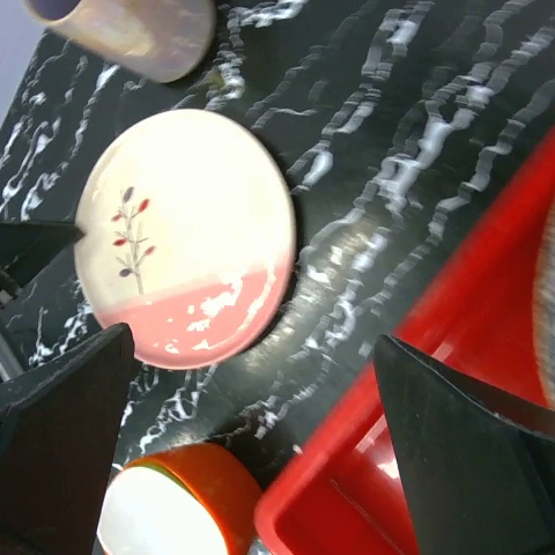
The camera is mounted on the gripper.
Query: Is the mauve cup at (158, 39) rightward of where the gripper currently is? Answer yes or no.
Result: no
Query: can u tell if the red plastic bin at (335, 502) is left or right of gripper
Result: right
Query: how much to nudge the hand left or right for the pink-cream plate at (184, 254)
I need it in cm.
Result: left 5.6 cm
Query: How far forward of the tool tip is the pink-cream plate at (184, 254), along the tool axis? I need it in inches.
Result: 7.1 in
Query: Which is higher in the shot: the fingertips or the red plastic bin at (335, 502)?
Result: the fingertips
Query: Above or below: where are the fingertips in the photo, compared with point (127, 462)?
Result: above
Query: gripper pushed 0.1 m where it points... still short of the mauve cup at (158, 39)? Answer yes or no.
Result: yes
